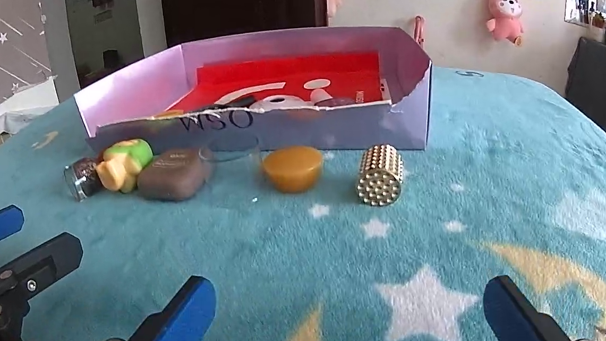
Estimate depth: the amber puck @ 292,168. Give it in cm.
18.9
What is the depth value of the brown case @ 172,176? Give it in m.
0.184
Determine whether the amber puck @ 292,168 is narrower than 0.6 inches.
no
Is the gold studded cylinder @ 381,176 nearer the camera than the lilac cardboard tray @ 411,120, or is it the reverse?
gold studded cylinder
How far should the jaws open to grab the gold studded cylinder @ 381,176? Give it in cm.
2.4
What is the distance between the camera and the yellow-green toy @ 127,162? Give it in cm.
18.8
